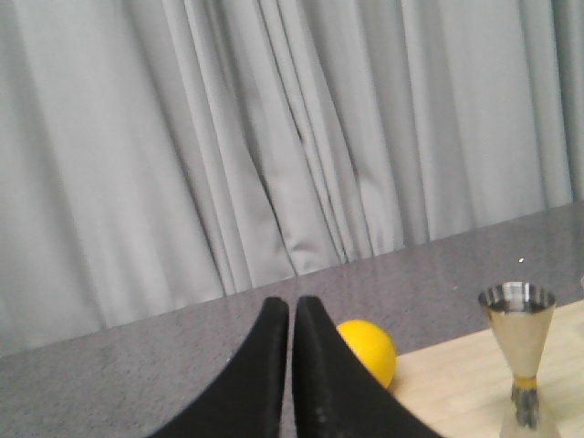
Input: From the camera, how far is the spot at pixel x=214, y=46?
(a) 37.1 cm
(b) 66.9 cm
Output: b
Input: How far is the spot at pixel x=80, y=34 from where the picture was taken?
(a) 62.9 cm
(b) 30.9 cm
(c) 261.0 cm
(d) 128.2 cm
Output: a
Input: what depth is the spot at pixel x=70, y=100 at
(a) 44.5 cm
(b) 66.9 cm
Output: b
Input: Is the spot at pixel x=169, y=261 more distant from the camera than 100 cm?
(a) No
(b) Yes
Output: a
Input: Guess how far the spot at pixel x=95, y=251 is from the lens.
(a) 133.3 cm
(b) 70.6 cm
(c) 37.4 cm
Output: b
